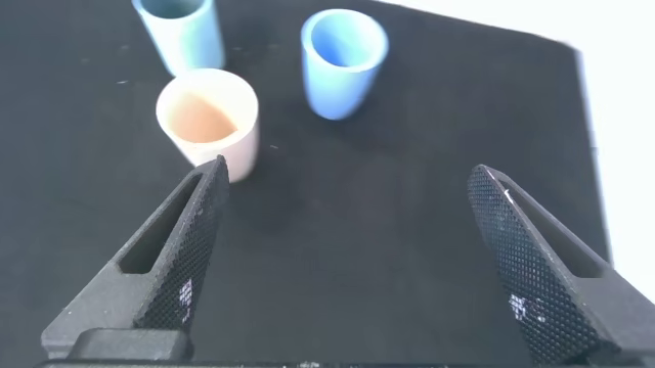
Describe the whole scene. Three pastel-coloured cups, one pale pink or cream, one blue and one pale blue-green, stand on a dark surface. Two dark gripper fingers with textured inner pads reach in from the left and right. A bright white area is visible along the upper right side.
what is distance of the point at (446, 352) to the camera Approximately 31.7 cm
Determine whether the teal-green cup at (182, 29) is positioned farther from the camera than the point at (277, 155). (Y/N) N
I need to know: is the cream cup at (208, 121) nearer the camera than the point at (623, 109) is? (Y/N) Y
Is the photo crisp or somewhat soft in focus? The photo is somewhat soft, with the objects beyond the gripper looking slightly blurred.
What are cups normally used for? Cups are normally used for holding drinks.
